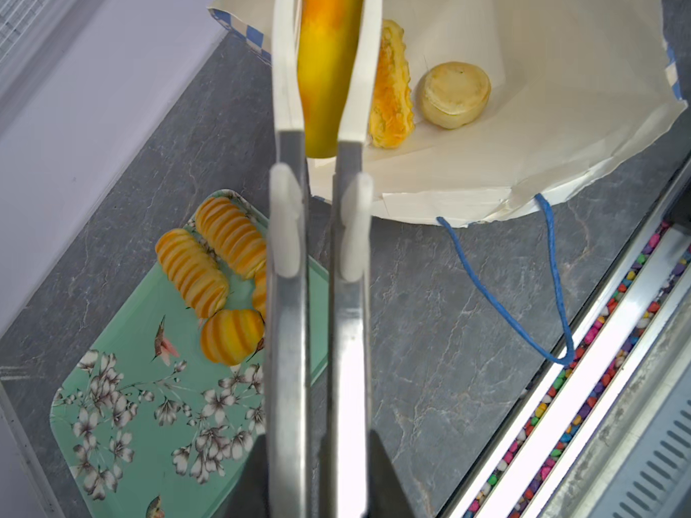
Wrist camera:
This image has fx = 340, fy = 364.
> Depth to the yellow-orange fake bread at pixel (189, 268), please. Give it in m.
approximately 0.486 m
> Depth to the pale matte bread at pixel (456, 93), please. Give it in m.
approximately 0.421 m
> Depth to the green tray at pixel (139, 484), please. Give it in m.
approximately 0.471 m
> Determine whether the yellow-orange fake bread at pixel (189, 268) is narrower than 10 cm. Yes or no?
yes
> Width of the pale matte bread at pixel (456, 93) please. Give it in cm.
approximately 7.7 cm
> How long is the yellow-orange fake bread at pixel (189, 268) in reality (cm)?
approximately 13.8 cm
